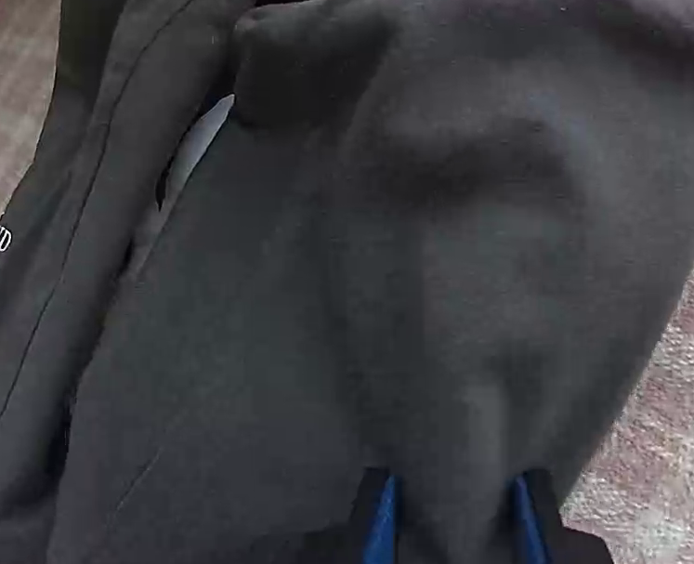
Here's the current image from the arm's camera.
> How far is pixel (557,34) from me, looking through this camera (mm)? Number only.
113
> I'm trying to figure out how much farther back pixel (98,114) is than pixel (439,407). Any idea (mm)? Number only.
58
> Is it the case that pixel (152,344) lies farther from the camera than pixel (624,78)? True or false?
True
> Depth of pixel (144,291) from the viewer (mm)? Number only.
153
